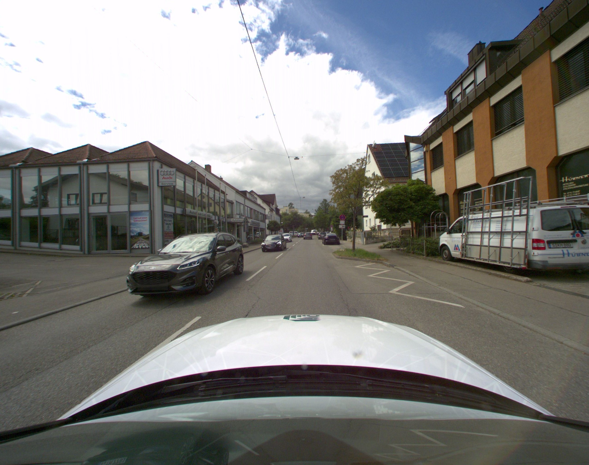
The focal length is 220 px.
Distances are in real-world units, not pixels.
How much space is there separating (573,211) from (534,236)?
175 centimetres

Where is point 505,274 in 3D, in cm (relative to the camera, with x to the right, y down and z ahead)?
(575, 118, 613)

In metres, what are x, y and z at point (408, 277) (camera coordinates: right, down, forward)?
(3.45, 1.44, 6.93)

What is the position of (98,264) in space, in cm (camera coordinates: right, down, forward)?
(-972, 159, 1071)

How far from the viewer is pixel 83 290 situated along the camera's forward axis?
606 centimetres

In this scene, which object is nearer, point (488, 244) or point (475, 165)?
point (488, 244)

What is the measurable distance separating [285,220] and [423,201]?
223ft

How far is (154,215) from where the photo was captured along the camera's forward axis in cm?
1513

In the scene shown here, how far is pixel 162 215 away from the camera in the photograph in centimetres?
1554

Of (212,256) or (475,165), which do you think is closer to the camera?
(212,256)

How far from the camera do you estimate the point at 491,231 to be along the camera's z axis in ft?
22.8

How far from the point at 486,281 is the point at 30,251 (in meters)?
24.3

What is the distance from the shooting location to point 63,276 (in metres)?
8.22

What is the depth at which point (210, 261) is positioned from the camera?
596 cm

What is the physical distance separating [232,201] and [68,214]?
17.0 m

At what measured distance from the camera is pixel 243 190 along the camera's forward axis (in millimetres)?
39833

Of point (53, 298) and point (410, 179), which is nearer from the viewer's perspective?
point (53, 298)

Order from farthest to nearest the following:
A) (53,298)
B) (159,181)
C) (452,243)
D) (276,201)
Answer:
(276,201) → (159,181) → (452,243) → (53,298)

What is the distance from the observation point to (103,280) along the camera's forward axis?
738cm

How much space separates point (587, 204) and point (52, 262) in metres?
21.2

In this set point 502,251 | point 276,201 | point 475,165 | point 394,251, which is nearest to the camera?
point 502,251

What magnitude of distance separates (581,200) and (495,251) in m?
2.31

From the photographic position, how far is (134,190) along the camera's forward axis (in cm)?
2643
